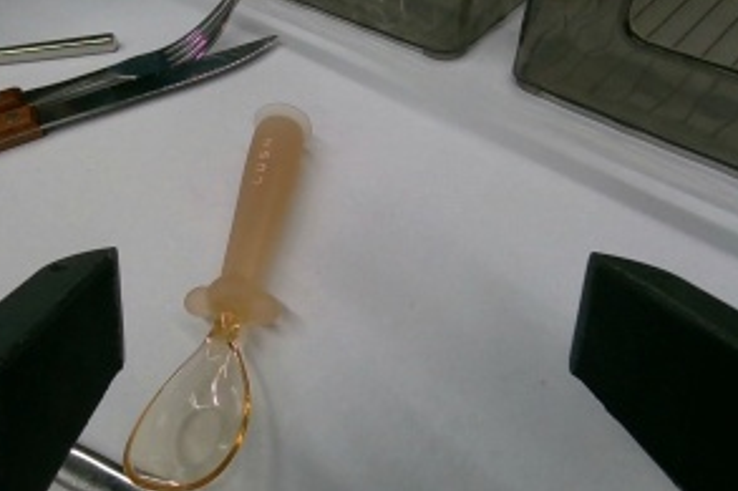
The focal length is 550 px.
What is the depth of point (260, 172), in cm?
18.0
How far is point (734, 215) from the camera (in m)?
0.159
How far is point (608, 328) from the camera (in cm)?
8.4
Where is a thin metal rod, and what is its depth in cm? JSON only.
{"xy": [96, 44], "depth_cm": 26.5}
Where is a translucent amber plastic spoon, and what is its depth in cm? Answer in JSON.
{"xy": [187, 439], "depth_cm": 13.7}
